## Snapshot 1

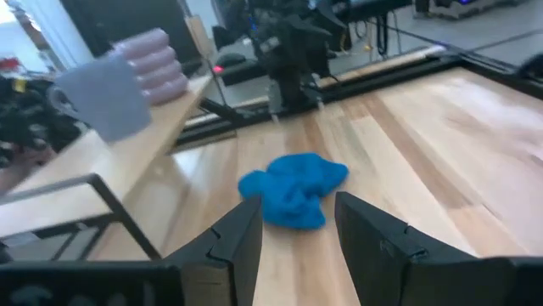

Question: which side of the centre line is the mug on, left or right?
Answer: left

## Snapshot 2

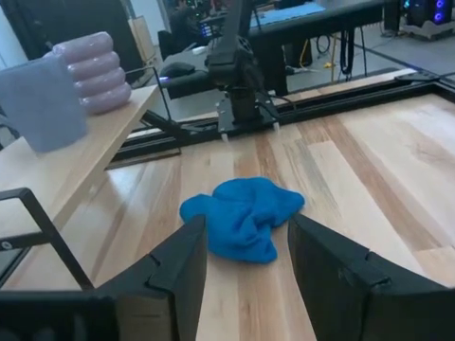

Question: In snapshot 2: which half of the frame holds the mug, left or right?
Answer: left

